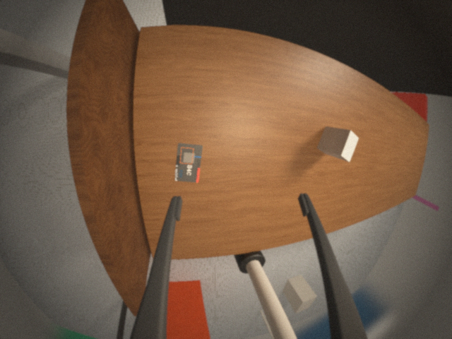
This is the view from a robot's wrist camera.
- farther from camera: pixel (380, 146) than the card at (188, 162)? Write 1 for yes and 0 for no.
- 1
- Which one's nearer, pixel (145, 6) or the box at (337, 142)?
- The box at (337, 142)
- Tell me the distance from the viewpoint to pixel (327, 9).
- 0.379 meters
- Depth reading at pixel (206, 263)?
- 1.641 meters
